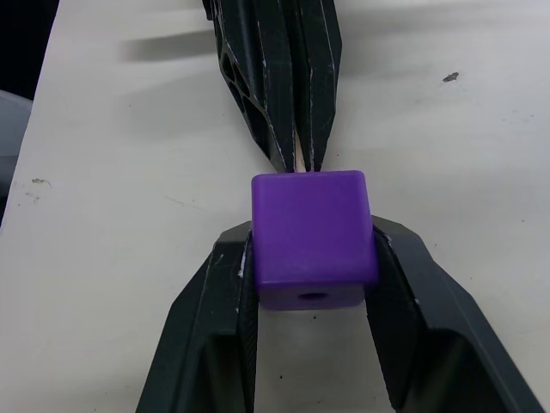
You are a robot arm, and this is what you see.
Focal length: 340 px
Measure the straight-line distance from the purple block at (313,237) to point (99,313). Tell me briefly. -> Around 0.065 meters, point to point.
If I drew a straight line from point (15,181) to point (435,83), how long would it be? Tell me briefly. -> They're about 0.156 meters apart.
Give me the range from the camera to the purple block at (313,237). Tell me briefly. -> About 0.076 meters from the camera.
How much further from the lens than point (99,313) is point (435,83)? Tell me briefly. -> Approximately 0.033 meters.
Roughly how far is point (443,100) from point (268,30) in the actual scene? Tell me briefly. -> Estimated: 0.073 meters.
